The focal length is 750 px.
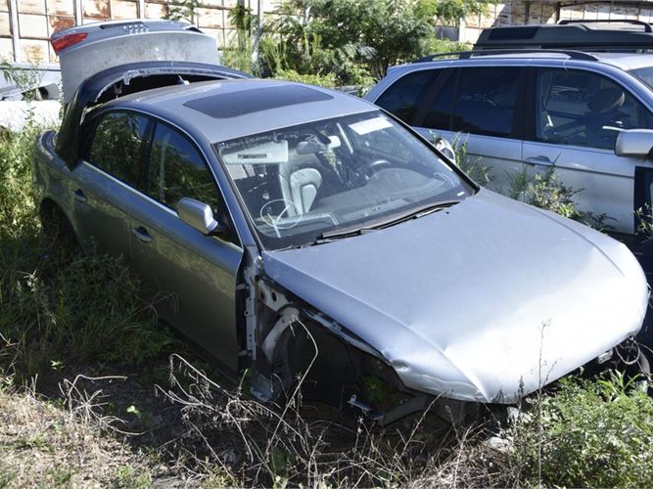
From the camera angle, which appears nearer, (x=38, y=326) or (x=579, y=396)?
(x=579, y=396)

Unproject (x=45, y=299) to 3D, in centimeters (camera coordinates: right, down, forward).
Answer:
(-178, 35, 476)

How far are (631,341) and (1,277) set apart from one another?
4280mm

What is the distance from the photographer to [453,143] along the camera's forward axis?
6298 mm

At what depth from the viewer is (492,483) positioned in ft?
10.5

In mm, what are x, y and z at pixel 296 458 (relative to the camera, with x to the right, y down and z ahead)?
(-144, 1016, 3557)

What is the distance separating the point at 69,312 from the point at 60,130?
166cm

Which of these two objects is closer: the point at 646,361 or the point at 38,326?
the point at 646,361

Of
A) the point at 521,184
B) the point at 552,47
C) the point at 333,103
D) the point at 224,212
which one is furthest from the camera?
the point at 552,47

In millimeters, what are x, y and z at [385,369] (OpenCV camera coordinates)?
(266, 565, 3387)

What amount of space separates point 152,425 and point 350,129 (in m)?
2.11

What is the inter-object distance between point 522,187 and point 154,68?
2.97 m

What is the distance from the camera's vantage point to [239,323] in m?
3.89

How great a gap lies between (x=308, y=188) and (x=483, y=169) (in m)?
2.39

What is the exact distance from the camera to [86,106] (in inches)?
217

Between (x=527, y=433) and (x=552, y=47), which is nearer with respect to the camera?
(x=527, y=433)

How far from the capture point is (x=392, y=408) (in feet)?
11.5

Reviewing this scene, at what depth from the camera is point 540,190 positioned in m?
5.56

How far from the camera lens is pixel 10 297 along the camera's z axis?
202 inches

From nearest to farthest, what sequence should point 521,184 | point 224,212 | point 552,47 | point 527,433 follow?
point 527,433, point 224,212, point 521,184, point 552,47

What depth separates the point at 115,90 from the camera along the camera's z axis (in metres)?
5.71

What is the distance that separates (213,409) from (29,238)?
330cm

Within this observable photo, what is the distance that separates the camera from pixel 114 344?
4706mm
